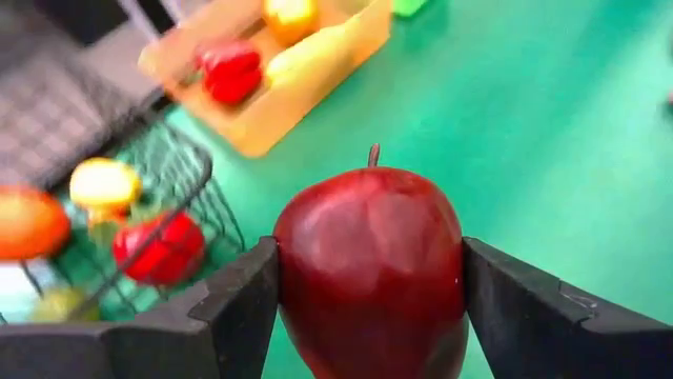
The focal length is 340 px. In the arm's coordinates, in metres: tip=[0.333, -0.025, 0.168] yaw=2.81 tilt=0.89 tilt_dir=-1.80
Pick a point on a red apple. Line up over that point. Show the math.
Red apple: at (370, 267)
Where the gripper would land: (371, 252)
Gap right in the image ~ 0.000 m
Gap up in the image ~ -0.010 m
Image right, in the arm's axes = (cos(yaw), sin(yaw)) = (cos(2.81), sin(2.81)) = (-0.946, 0.326)
Image up, in the arm's axes = (-sin(yaw), cos(yaw)) = (-0.326, -0.946)
Move = gap right * image right + gap up * image up = 0.000 * (-0.946, 0.326) + (-0.010) * (-0.326, -0.946) = (0.003, 0.009) m
Goal = tip + move = (0.333, -0.025) + (0.003, 0.009) = (0.336, -0.016) m
Distance to move = sqrt(0.003**2 + 0.009**2) = 0.009 m
Lined up before the move (within 0.02 m)? 0.009 < 0.02, so yes
